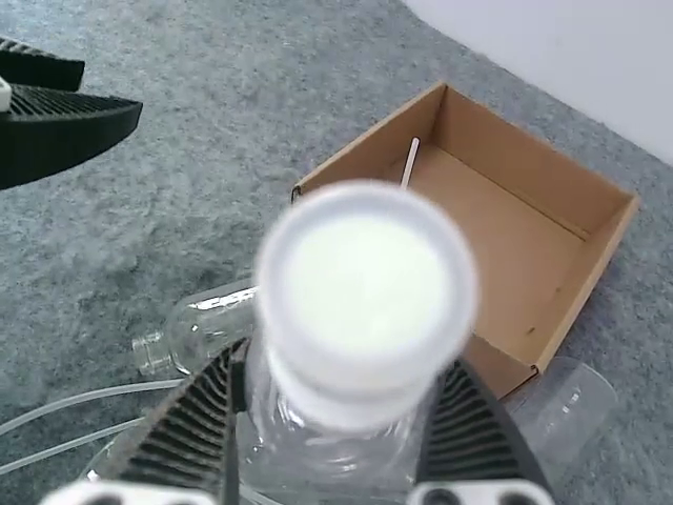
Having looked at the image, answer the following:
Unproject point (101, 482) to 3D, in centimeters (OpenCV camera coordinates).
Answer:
(-3.7, 3.4, 7.1)

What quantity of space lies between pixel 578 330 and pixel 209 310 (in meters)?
0.22

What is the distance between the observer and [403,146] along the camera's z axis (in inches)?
13.35

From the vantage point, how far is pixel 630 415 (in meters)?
0.27

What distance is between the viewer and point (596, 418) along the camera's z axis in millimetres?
262

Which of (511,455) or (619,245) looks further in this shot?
(619,245)

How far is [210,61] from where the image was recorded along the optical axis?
0.39 m

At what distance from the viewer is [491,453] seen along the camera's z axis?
0.08 meters

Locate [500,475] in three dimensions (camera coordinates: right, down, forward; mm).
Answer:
(25, 36, 78)

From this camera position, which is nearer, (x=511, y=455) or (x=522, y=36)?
(x=511, y=455)

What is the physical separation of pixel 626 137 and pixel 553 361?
0.836ft

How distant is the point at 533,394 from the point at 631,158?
25.4 centimetres

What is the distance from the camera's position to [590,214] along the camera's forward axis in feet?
1.05

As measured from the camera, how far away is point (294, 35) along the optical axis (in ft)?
1.40

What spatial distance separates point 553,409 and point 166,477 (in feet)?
0.78

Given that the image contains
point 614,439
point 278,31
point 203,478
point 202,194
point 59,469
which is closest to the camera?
point 203,478

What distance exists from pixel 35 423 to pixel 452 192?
0.921 ft

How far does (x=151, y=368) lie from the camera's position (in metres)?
0.24

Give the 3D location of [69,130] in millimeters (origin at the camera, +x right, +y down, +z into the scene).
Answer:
(-89, -39, 152)

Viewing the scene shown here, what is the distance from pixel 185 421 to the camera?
0.09 metres

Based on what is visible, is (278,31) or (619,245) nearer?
(619,245)

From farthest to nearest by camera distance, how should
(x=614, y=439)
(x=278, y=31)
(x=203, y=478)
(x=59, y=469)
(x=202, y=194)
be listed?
(x=278, y=31) → (x=202, y=194) → (x=614, y=439) → (x=59, y=469) → (x=203, y=478)

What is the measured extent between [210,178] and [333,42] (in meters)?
0.20
